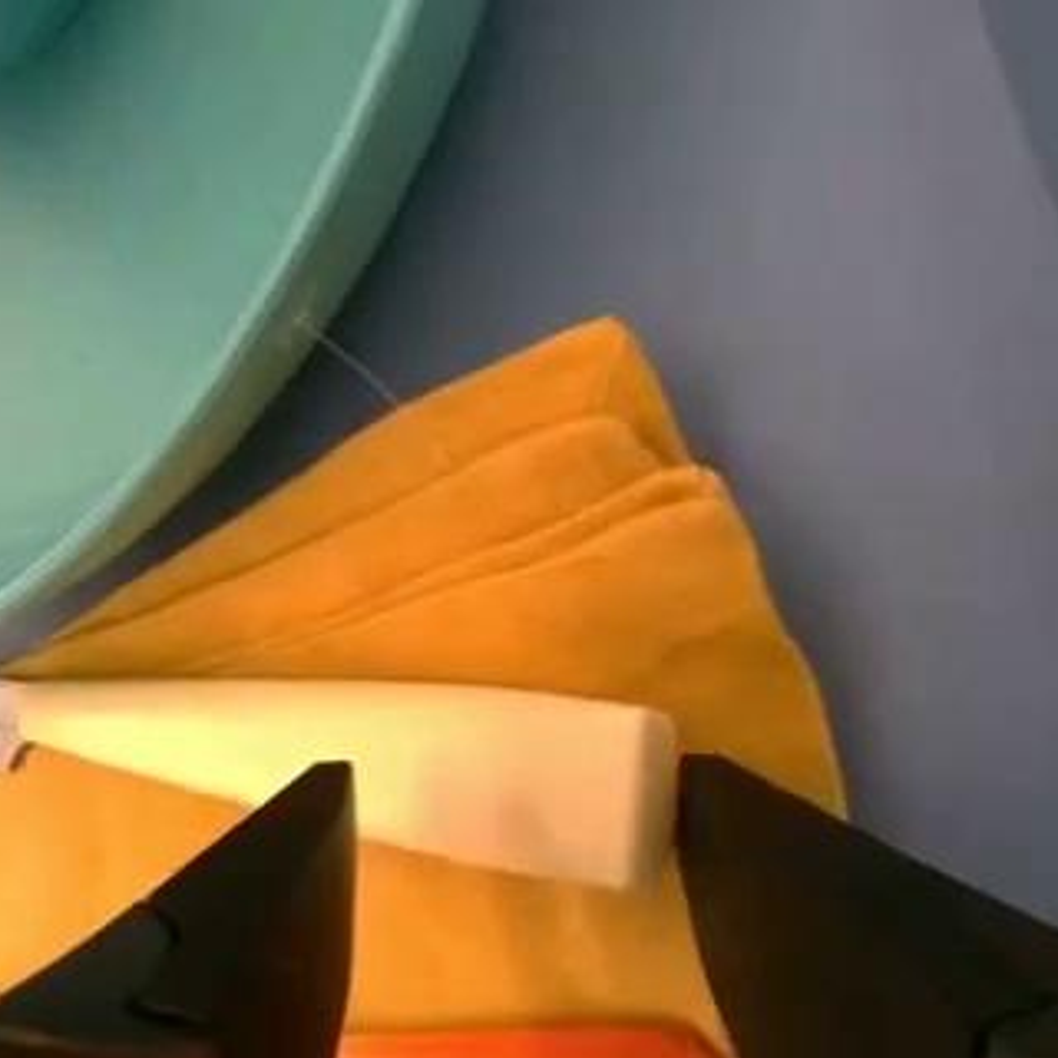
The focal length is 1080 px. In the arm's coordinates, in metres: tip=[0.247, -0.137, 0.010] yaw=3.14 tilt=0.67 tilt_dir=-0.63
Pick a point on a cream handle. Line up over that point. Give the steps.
Cream handle: at (447, 765)
Going straight down, the gripper lands at: (504, 792)
Offset right in the image ≈ -0.006 m
Offset up in the image ≈ 0.003 m
Image right, in the arm's axes = (cos(yaw), sin(yaw)) = (cos(3.14), sin(3.14)) = (-1.000, 0.002)
Image up, in the arm's axes = (-sin(yaw), cos(yaw)) = (-0.002, -1.000)
Move = offset right × image right + offset up × image up = -0.006 × (-1.000, 0.002) + 0.003 × (-0.002, -1.000) = (0.006, -0.003) m
Target = tip + move = (0.247, -0.137) + (0.006, -0.003) = (0.253, -0.140) m
Distance to move = √(0.006² + (-0.003)²) = 0.007 m
Lined up already (within 0.02 m)? 0.007 < 0.02, so yes
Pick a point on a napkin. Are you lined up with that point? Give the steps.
Napkin: at (464, 646)
Going straight down, the gripper lands at: (504, 792)
Offset right in the image ≈ -0.009 m
Offset up in the image ≈ 0.015 m
Image right, in the arm's axes = (cos(yaw), sin(yaw)) = (cos(3.14), sin(3.14)) = (-1.000, 0.002)
Image up, in the arm's axes = (-sin(yaw), cos(yaw)) = (-0.002, -1.000)
Move = offset right × image right + offset up × image up = -0.009 × (-1.000, 0.002) + 0.015 × (-0.002, -1.000) = (0.009, -0.015) m
Target = tip + move = (0.247, -0.137) + (0.009, -0.015) = (0.256, -0.152) m
Distance to move = √(0.009² + (-0.015)²) = 0.017 m
Lined up (within 0.02 m)? 0.017 < 0.02, so yes
